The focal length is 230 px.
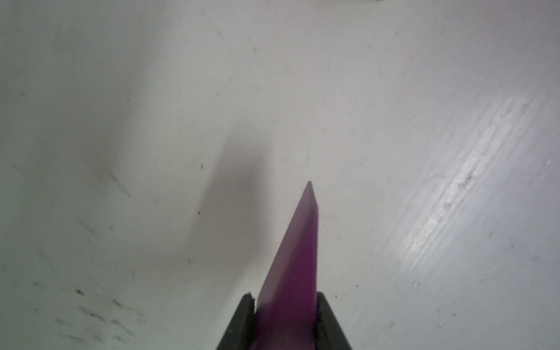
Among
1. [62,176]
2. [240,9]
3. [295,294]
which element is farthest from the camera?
[62,176]

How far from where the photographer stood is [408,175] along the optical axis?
0.12 metres

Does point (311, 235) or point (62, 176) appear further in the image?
point (62, 176)

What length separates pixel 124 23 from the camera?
0.398 feet

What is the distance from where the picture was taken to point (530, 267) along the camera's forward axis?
120mm

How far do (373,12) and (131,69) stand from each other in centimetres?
12.8

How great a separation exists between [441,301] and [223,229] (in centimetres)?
13.3

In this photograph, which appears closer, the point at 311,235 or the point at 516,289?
the point at 311,235

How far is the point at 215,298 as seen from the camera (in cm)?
14.5

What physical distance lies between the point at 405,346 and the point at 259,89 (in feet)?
0.55

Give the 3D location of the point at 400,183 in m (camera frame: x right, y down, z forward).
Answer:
(0.065, 0.004, 0.120)

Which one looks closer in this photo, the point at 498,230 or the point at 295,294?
the point at 295,294

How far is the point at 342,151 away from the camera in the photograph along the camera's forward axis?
0.12m

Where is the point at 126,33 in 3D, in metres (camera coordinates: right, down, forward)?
(-0.081, -0.071, 0.122)

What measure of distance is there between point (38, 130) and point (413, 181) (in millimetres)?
217

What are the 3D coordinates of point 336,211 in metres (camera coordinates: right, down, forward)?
(0.032, 0.019, 0.126)

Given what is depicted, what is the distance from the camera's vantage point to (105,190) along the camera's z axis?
0.14 metres

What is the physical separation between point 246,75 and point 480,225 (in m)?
0.15

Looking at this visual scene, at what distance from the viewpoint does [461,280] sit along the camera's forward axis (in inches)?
4.94

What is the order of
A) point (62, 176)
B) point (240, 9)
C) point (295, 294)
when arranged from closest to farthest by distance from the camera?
point (295, 294), point (240, 9), point (62, 176)

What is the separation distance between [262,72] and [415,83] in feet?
0.25

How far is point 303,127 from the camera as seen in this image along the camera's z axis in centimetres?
12.0

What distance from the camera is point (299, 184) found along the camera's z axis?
0.13 meters
